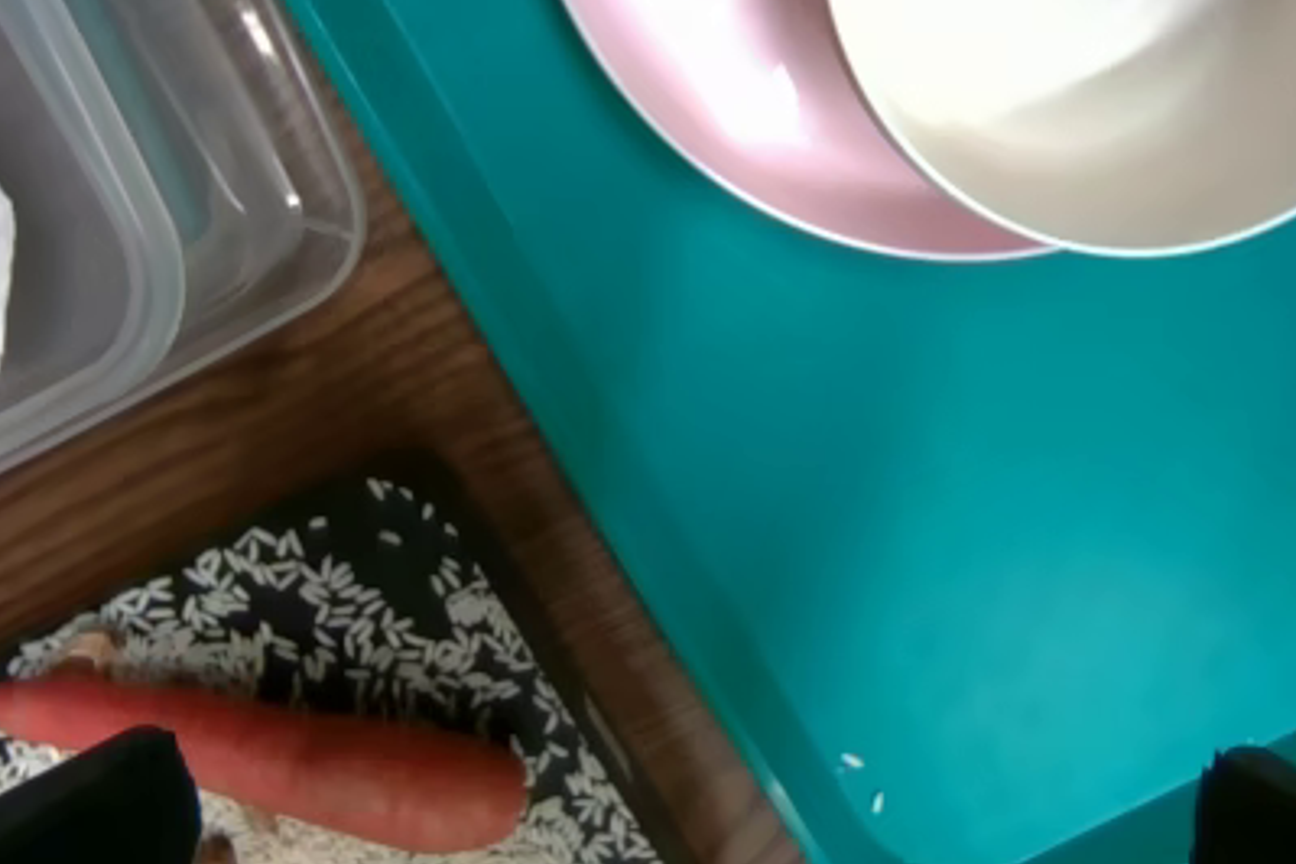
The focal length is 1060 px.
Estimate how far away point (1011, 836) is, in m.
0.29
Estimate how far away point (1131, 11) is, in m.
0.23
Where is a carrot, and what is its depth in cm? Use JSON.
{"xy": [417, 787], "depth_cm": 24.5}
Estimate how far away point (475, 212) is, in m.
0.23
